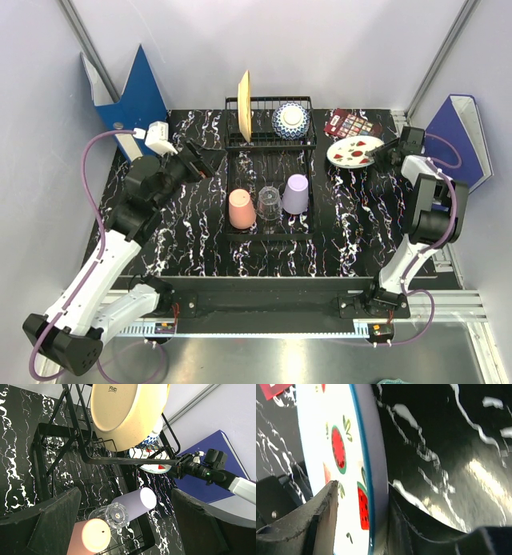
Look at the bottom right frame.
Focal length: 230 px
Estimate the straight-line distance from the gripper tips to the white plate at (338, 431). Give it in centimetres. Format: JSON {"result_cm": 6.7}
